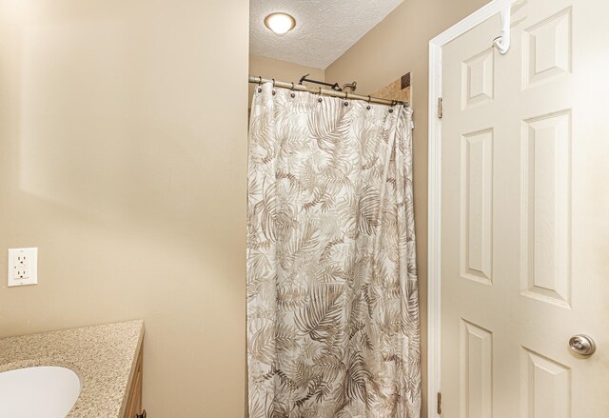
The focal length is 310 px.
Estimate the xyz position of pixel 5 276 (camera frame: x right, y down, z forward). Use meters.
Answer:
(-0.99, 0.22, 1.03)

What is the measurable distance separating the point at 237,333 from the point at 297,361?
20.6 inches

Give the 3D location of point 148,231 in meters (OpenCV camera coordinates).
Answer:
(-0.60, 0.09, 1.19)

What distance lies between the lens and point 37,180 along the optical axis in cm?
106

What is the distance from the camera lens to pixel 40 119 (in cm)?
106

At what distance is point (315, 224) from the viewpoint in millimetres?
1706

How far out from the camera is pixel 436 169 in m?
1.65

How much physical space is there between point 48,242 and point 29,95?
50cm

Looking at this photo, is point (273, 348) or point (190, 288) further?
point (273, 348)

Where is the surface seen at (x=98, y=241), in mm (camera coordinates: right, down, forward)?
(-750, 118, 1130)

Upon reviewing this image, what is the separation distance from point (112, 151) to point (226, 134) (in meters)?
0.42

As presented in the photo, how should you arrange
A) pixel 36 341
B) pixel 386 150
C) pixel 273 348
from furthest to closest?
1. pixel 386 150
2. pixel 273 348
3. pixel 36 341

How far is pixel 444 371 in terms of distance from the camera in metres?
1.60

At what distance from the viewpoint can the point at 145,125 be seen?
1182 mm

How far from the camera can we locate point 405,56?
6.10 ft

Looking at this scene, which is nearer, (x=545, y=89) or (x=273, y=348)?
(x=545, y=89)

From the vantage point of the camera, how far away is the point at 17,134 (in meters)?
1.03

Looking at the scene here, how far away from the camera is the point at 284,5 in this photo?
6.42 feet

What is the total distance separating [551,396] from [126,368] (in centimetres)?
143

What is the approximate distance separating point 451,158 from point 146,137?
140 centimetres

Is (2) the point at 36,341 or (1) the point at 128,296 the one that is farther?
(1) the point at 128,296

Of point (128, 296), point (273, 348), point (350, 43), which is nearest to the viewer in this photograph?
point (128, 296)

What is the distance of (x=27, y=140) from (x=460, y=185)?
176 cm
